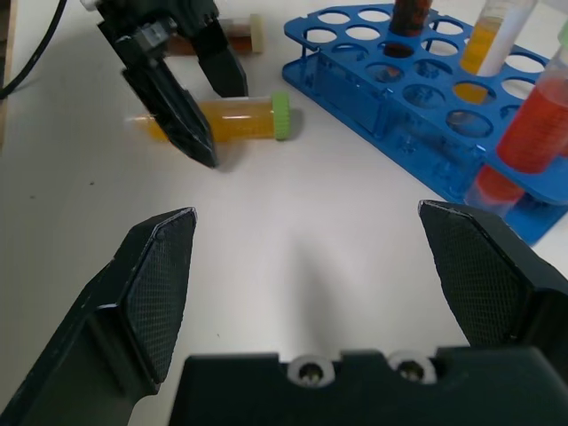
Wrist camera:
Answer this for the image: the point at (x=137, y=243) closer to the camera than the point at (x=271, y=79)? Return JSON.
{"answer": true}
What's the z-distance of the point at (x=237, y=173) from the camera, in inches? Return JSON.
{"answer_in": 9.2}
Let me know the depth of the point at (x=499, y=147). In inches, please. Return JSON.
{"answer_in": 7.6}
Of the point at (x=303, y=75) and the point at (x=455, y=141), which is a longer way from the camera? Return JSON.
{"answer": "point at (x=303, y=75)"}
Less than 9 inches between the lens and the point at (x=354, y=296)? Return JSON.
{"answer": true}
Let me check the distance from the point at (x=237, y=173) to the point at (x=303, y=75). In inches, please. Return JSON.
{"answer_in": 4.7}
